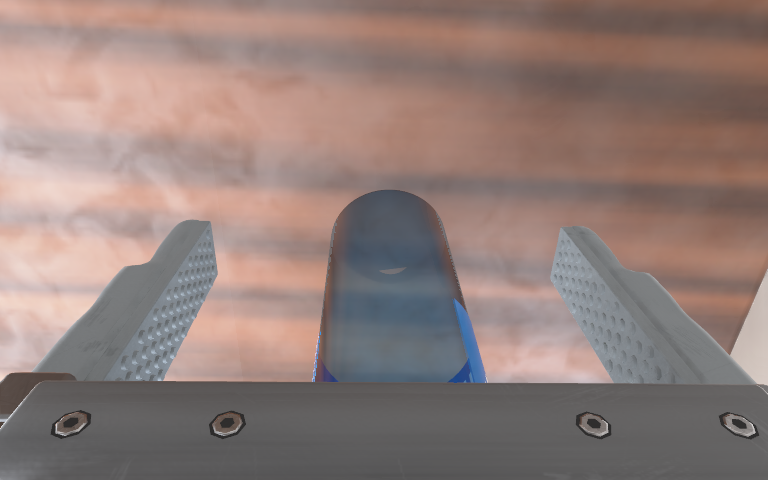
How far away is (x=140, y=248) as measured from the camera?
0.30 meters

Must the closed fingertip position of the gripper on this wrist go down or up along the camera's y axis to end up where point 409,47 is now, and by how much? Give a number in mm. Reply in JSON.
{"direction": "up", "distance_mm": 99}

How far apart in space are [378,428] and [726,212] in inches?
11.99

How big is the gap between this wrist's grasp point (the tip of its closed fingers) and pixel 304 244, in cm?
14.1

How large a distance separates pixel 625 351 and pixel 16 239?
32.1 cm

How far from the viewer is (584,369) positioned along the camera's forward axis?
0.34m

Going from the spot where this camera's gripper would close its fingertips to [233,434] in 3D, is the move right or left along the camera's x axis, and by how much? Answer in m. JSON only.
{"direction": "left", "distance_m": 0.021}

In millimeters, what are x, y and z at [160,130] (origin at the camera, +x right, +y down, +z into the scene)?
(-118, -58, 264)

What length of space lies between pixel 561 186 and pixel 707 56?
94mm

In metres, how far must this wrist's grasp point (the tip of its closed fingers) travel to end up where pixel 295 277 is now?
0.15

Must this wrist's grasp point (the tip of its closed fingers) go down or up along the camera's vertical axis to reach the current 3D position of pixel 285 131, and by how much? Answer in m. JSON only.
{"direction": "up", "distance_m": 0.061}

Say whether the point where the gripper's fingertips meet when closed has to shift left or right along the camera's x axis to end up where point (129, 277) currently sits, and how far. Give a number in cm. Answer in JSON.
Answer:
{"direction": "left", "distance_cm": 6.4}

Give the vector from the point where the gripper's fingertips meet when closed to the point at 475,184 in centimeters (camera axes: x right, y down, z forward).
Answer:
(5.0, -3.4, 11.8)

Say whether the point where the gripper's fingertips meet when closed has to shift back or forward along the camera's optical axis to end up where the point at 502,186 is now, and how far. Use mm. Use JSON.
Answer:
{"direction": "forward", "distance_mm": 119}

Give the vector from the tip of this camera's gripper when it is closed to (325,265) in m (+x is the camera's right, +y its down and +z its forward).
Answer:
(-0.036, 0.012, 0.140)

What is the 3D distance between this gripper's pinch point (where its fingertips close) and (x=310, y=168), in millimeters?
127

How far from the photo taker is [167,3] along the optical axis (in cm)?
23.7

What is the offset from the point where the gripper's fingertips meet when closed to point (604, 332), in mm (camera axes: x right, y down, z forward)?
(56, 20, -35)

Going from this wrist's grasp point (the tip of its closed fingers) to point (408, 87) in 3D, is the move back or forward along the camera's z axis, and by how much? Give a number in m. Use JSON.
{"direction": "forward", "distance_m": 0.094}

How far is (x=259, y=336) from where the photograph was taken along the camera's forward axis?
0.33 metres
